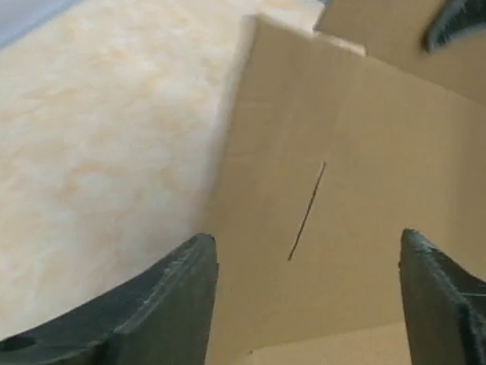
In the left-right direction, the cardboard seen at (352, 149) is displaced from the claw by 25 mm to the right.
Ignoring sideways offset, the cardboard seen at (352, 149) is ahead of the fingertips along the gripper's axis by 121 mm.
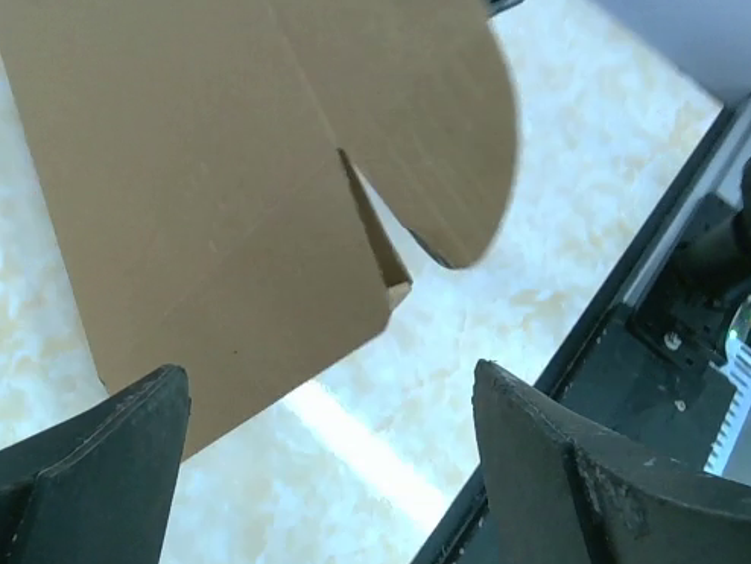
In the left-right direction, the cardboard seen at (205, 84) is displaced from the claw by 49 mm to the left.
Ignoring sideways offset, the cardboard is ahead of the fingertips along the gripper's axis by 133 mm.
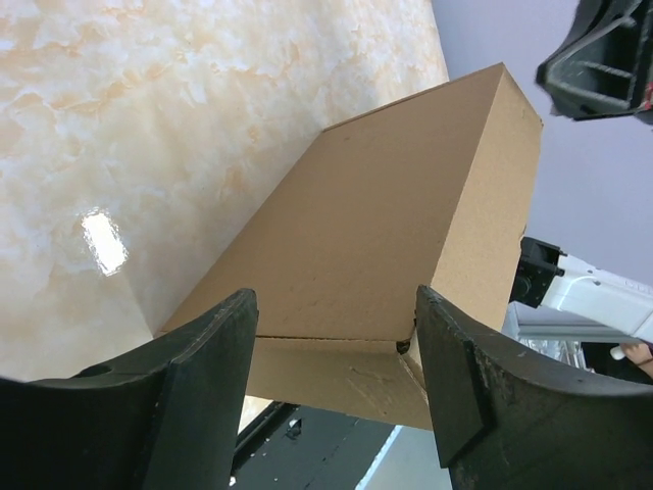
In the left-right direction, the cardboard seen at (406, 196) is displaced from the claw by 40 mm to the right.
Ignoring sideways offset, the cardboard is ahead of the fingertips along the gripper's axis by 82 mm.
